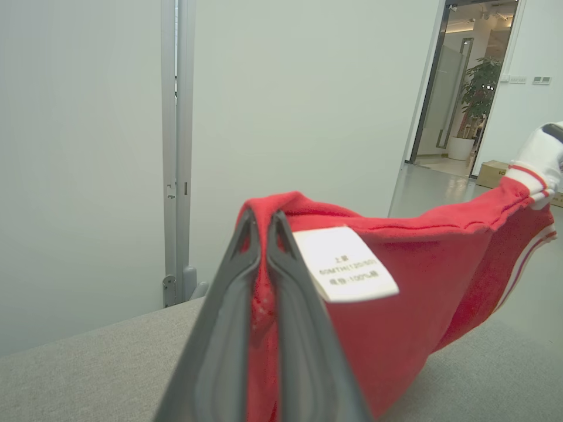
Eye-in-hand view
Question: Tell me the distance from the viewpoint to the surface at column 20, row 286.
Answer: ~22 in

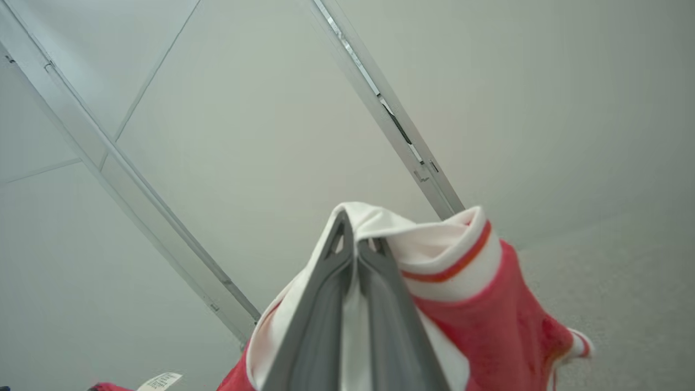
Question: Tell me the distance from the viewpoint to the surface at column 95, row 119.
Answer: ~43 in

